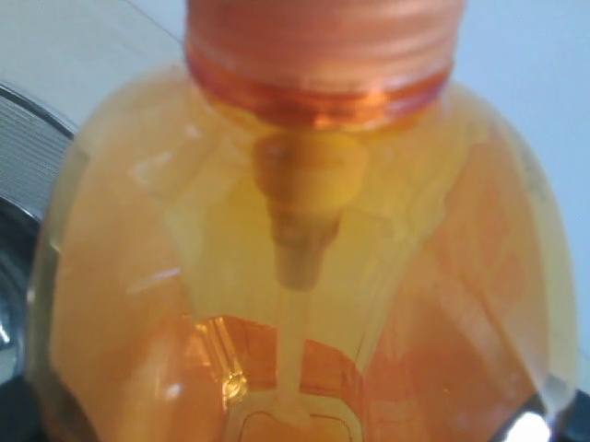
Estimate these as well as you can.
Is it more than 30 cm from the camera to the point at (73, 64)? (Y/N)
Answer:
Y
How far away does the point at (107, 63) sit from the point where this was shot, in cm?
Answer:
I'd estimate 37.6 cm.
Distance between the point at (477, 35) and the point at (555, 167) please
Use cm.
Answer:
12.1 cm
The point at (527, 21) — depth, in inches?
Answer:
12.5 in, roughly.
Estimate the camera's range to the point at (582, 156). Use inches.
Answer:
Looks like 13.7 in.
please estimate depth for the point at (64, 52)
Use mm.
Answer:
Maybe 361 mm.
